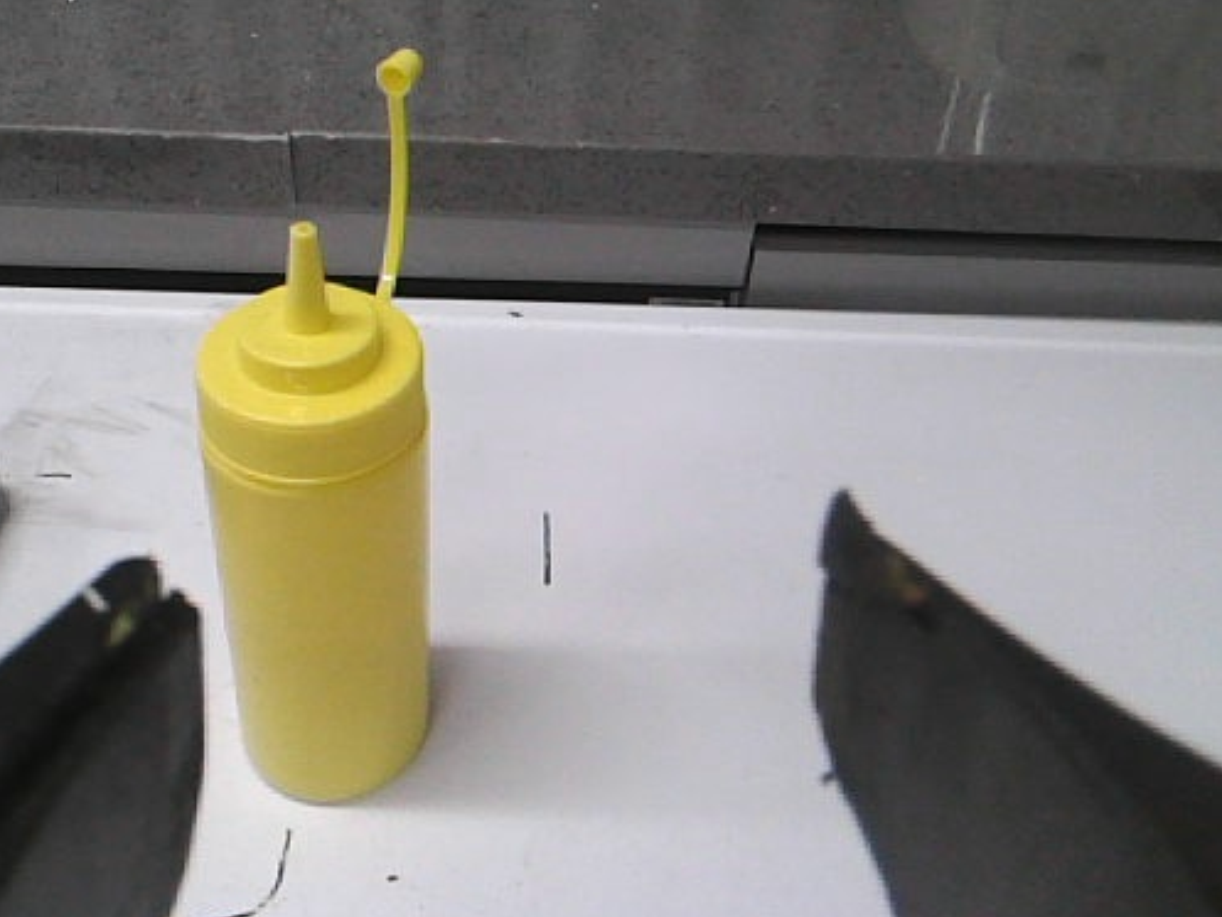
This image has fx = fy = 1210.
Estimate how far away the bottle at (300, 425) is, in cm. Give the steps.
True size ~ 5.8 cm
Edges: (203, 427), (427, 424)
Apparent size = sqrt((427 - 203)**2 + (427 - 424)**2) = 224 px
Distance = focal length * true size / apparent size = 1210 * 5.8 / 224 = 31.3 cm
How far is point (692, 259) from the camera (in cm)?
60.4
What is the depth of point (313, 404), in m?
0.303
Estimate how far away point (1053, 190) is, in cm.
55.6
